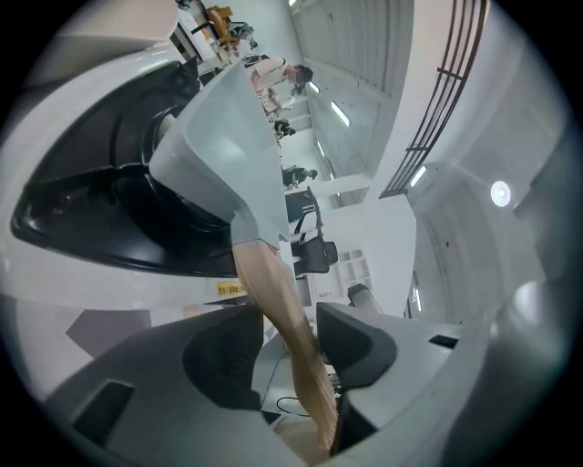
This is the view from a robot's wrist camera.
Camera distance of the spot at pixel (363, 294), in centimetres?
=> 14.2
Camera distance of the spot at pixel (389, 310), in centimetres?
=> 247.6
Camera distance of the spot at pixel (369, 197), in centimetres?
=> 315.8
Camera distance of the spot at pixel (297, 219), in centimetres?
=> 212.0
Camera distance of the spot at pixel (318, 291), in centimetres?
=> 287.2
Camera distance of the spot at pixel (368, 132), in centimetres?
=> 236.2
